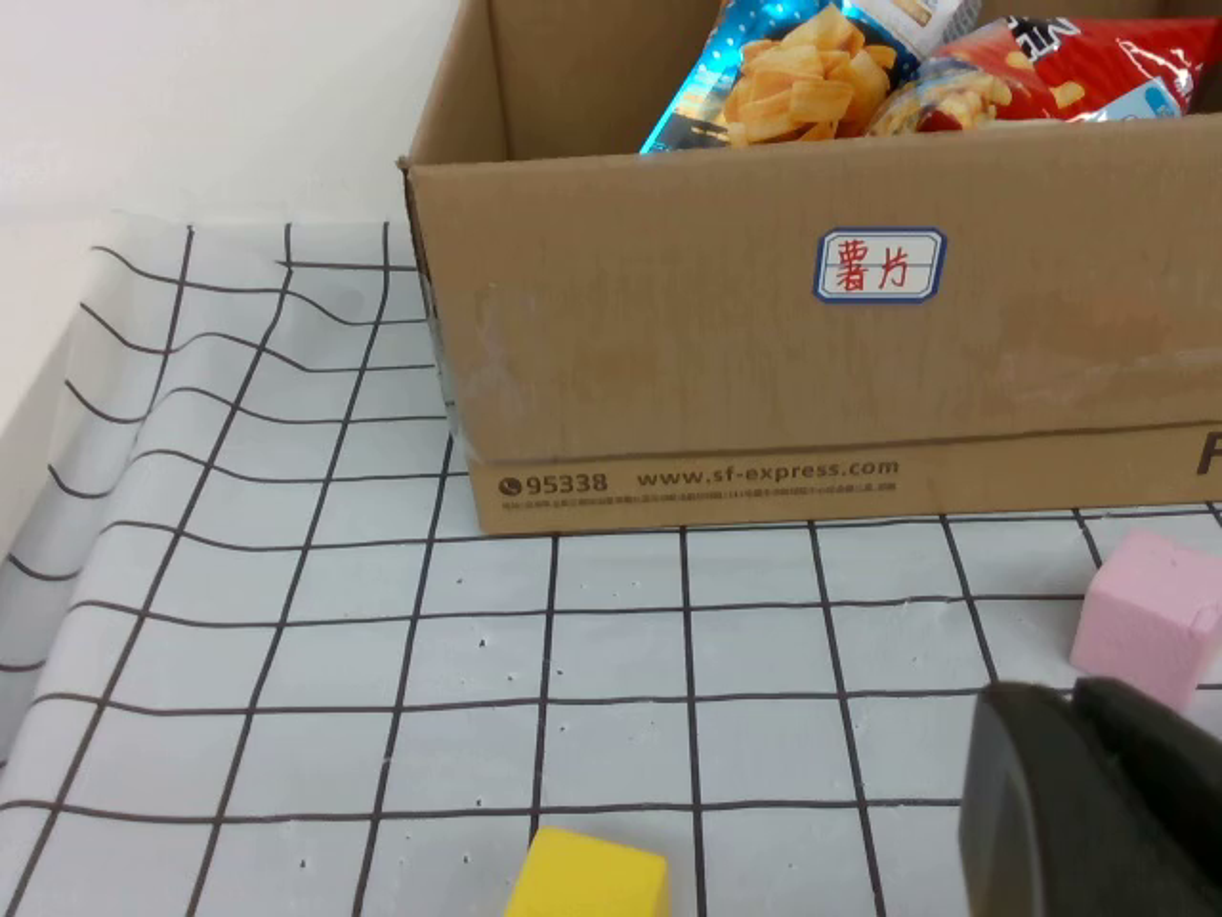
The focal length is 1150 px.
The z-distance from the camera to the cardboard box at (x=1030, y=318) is 36.8 cm.
